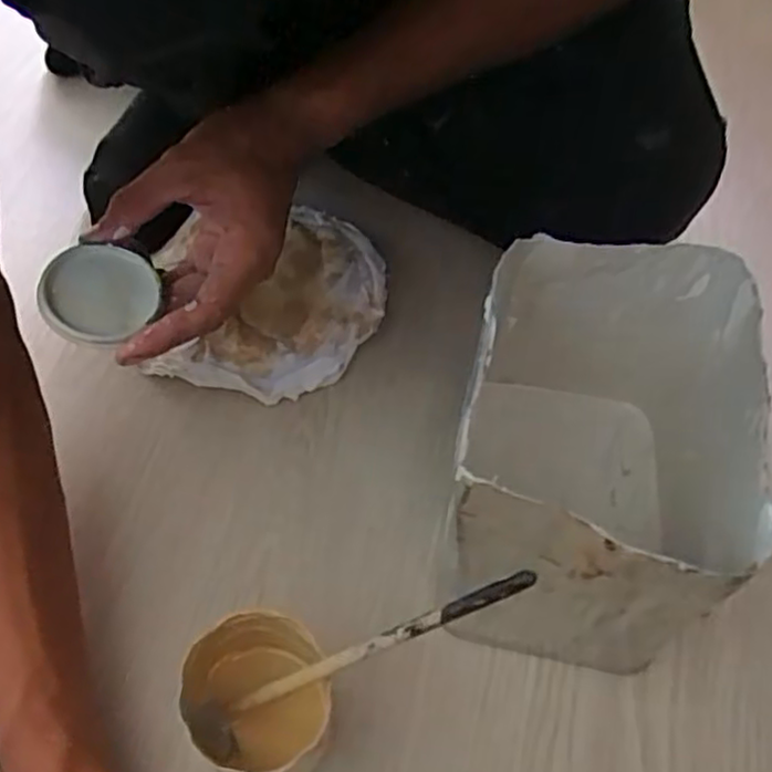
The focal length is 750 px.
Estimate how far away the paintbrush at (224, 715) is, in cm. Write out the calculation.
Opposite edges: (182, 720), (536, 582)
Actual size across the view ≈ 15.1 cm
Size in the image = √((536 - 182)² + (720 - 582)²) = 380 px
Depth = focal length · actual size / size in the image = 750 · 15.1 / 380 = 29.8 cm
